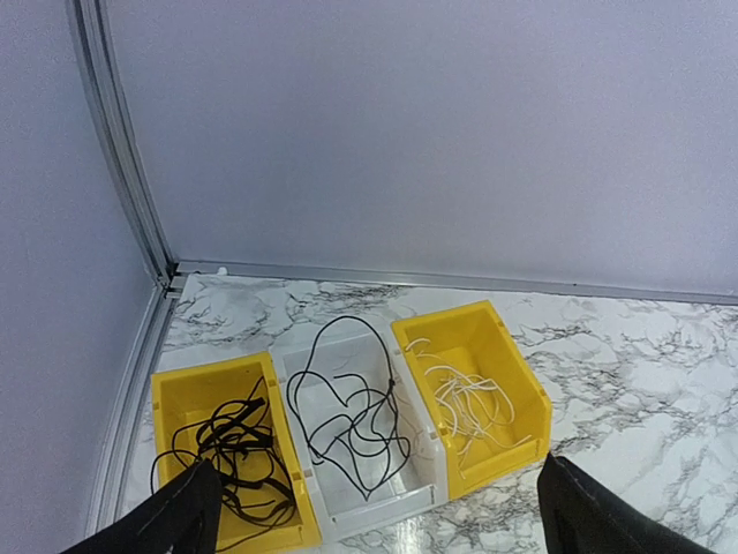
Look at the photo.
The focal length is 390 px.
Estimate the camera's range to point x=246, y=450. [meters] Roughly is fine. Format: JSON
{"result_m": 0.35}
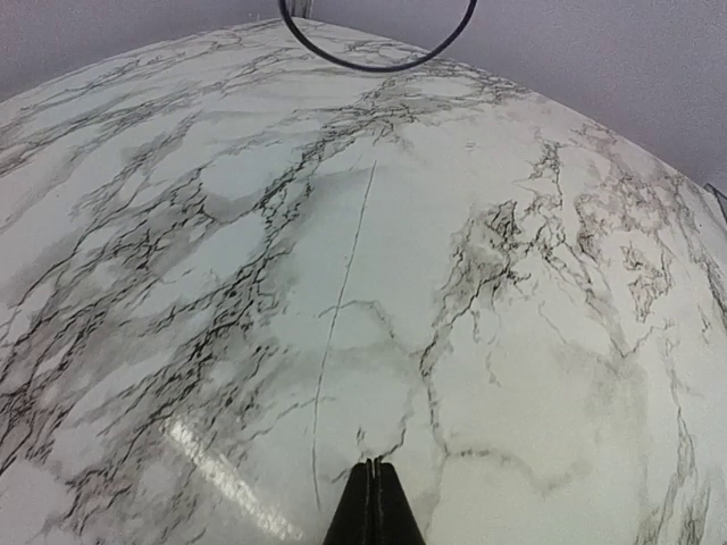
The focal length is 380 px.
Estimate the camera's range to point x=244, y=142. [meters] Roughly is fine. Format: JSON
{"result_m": 0.22}
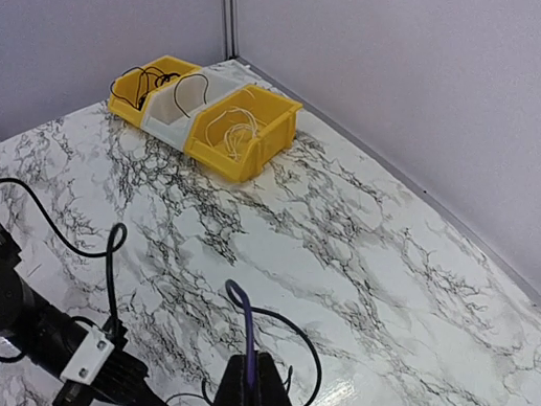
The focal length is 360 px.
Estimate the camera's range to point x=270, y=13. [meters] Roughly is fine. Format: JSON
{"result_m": 0.74}
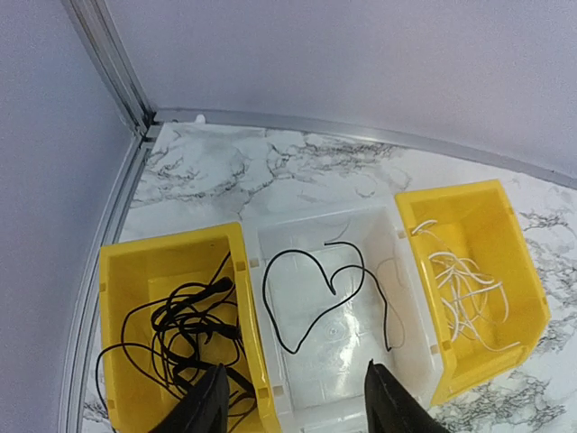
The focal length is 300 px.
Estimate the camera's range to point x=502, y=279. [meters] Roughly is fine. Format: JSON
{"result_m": 0.25}
